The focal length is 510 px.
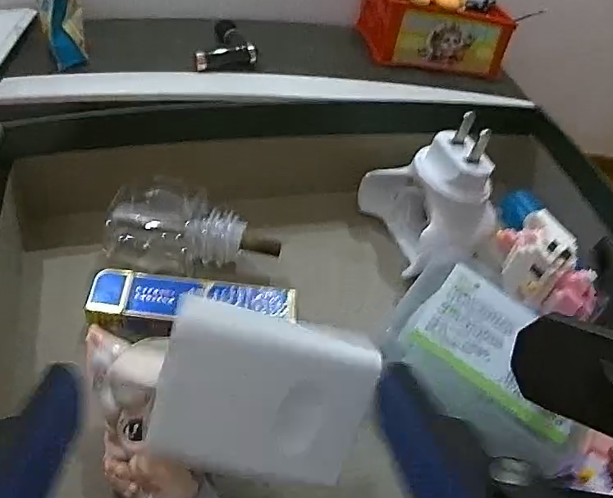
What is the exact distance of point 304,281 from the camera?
0.218 metres

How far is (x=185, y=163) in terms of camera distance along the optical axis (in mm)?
215

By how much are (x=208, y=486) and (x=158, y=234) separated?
10.6 centimetres

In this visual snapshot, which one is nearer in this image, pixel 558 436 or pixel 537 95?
pixel 558 436

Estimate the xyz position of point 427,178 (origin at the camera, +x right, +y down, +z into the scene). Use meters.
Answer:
(0.052, -0.029, 0.210)

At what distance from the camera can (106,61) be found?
2.980ft

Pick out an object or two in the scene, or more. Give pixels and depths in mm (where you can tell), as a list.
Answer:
- doll (147, 437): 95 mm
- clear bottle (163, 228)
- white block (262, 396): 96 mm

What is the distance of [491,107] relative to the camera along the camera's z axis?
9.87 inches

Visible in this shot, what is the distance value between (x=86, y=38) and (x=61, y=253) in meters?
0.975

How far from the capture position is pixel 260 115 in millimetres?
216

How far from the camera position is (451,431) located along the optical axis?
0.084 meters

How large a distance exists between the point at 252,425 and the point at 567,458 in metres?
0.119

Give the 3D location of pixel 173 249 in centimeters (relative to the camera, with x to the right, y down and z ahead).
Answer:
(-5.3, 0.0, 19.8)

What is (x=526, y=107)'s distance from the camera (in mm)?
257

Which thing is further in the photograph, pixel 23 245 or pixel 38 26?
pixel 38 26

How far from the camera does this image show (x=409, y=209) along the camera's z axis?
0.759ft
